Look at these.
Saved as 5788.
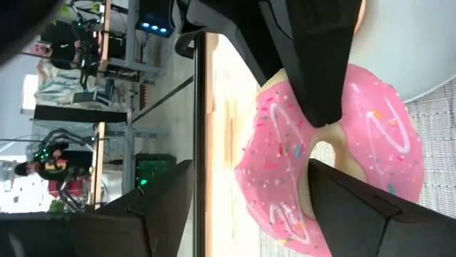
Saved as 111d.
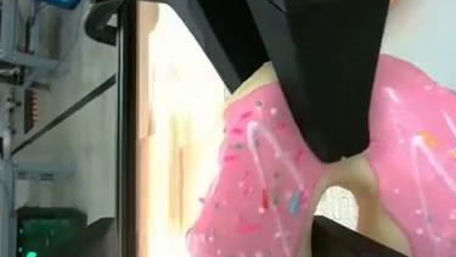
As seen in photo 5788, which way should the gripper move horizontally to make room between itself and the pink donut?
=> left
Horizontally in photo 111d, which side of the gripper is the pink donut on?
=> right
